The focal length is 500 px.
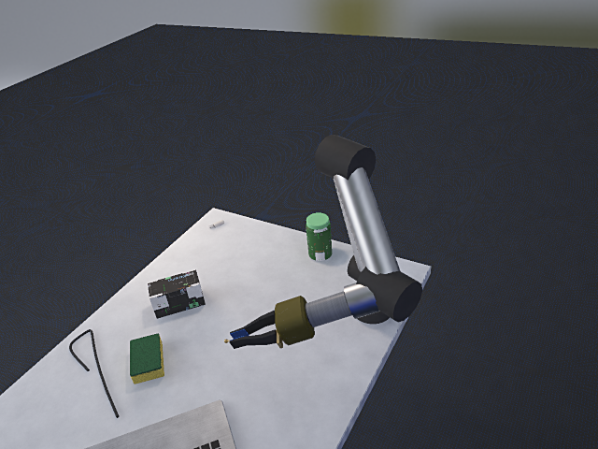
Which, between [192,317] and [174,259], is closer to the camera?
[192,317]

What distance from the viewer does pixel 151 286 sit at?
126.1cm

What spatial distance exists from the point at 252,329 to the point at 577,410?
54.23 inches

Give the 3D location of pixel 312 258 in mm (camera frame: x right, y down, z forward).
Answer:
(37, 95, 1395)

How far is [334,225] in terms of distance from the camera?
269.0cm

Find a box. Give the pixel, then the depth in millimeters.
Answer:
(176, 294), 1246 millimeters

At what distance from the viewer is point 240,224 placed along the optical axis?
5.161 ft

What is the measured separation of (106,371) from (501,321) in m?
1.565

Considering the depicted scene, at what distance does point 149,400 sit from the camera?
1074 mm

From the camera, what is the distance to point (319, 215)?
4.452 feet

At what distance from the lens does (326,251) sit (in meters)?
1.374

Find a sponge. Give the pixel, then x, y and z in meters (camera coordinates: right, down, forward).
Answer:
(146,358), at (-0.345, 0.303, 1.125)

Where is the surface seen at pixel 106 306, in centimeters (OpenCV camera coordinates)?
(-51.1, 21.8, 132.3)

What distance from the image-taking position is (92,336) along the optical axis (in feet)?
4.042

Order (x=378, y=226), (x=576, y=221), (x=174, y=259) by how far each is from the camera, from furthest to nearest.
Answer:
(x=576, y=221) > (x=174, y=259) > (x=378, y=226)

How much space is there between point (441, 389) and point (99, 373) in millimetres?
1224

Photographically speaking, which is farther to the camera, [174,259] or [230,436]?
[174,259]

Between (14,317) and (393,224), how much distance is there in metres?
1.915

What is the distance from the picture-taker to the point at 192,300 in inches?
50.19

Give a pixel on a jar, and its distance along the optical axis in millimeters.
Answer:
(319, 237), 1339 millimeters
